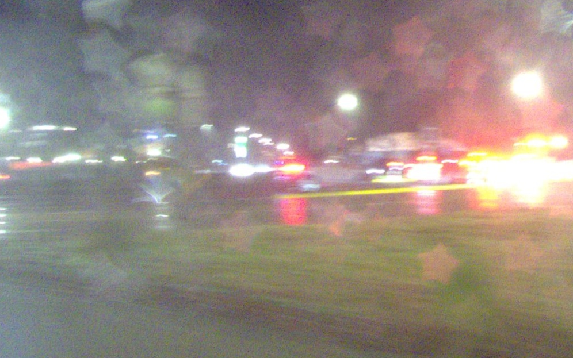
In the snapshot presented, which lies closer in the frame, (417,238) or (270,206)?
(417,238)

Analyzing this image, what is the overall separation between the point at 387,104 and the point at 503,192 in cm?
2026

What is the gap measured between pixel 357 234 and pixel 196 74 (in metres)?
3.84

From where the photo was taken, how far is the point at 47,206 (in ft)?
66.7

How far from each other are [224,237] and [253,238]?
0.65 meters

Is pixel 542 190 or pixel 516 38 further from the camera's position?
pixel 542 190

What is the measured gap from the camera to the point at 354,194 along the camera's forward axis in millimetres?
21607

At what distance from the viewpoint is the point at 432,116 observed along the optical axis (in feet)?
250

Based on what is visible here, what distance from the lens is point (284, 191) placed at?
2099 cm

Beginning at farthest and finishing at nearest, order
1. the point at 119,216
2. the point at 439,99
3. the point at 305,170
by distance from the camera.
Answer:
the point at 439,99 → the point at 305,170 → the point at 119,216

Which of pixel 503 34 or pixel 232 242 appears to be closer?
pixel 232 242

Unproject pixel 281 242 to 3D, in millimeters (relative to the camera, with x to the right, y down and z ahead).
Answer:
(-63, 934, 8873)

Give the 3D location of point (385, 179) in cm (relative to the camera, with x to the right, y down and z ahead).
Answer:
(514, 3, 2941)

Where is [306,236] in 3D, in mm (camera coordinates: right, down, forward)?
(347, 918, 9511)

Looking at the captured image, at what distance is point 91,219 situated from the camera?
15.6m

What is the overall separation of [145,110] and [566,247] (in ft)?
20.7

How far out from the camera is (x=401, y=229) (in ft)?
32.6

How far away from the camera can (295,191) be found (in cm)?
2103

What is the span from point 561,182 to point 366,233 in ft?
91.2

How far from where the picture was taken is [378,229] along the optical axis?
33.4 feet

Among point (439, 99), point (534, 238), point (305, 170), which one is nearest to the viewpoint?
point (534, 238)

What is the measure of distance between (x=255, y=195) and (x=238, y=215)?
7.06 metres

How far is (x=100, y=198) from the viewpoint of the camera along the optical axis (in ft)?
77.2
